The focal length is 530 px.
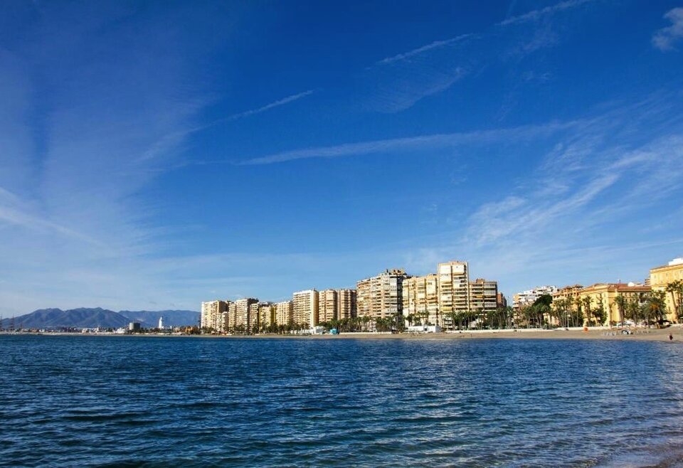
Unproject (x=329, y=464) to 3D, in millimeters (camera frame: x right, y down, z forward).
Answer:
(-391, 7662, 17719)

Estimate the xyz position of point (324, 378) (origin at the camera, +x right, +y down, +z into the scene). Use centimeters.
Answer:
(-156, 1293, 4778)

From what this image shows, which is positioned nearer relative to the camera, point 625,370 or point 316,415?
point 316,415

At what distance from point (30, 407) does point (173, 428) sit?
1240cm

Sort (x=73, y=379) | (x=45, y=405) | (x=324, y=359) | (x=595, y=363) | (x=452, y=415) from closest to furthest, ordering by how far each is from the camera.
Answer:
(x=452, y=415) < (x=45, y=405) < (x=73, y=379) < (x=595, y=363) < (x=324, y=359)

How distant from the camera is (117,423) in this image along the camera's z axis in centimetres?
2572

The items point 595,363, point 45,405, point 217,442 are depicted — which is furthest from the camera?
point 595,363

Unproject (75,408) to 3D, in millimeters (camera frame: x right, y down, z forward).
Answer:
(-15189, 9984, 30422)

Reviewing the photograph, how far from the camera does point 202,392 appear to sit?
38281 millimetres

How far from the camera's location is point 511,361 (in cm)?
6462

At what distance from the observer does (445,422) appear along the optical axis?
24.5 meters

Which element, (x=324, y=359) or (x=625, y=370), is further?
(x=324, y=359)

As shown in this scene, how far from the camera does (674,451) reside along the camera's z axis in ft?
59.0

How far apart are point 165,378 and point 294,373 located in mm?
12147

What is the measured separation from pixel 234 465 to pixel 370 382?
26283 millimetres

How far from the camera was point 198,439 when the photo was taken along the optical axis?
72.3ft

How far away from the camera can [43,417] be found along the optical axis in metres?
27.6

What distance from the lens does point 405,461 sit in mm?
17812

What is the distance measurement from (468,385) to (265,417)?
61.2 feet

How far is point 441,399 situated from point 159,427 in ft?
54.0

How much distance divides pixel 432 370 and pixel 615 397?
2457cm

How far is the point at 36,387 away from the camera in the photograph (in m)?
40.7

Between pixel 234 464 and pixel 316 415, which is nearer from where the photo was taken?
pixel 234 464
